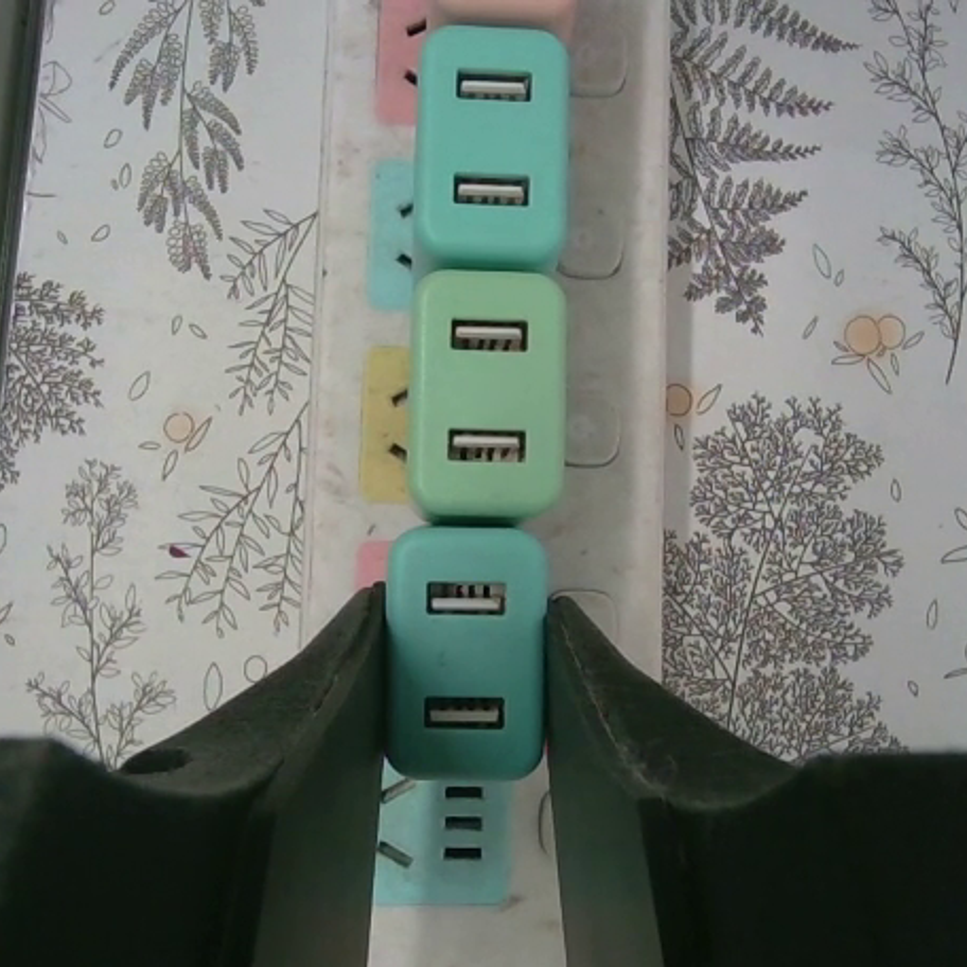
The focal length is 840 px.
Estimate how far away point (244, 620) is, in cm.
20.4
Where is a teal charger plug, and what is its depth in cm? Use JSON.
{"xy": [465, 592], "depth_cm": 13.3}
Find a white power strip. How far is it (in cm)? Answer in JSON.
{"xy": [452, 963], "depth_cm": 17.2}
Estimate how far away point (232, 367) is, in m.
0.208
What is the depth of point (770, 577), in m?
0.211
